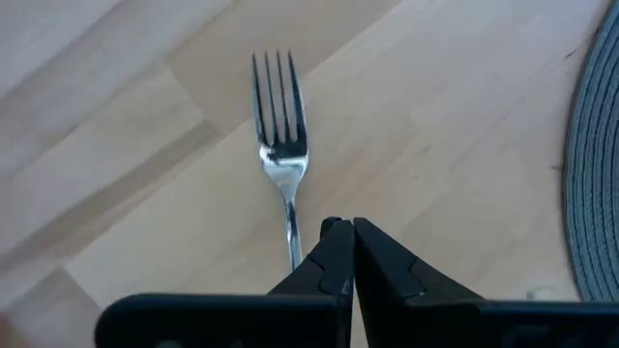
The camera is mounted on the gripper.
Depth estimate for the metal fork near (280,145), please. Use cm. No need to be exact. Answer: 15
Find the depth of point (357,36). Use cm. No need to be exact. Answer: 15
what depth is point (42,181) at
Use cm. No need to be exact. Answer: 15
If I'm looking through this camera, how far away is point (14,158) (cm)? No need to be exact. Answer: 15
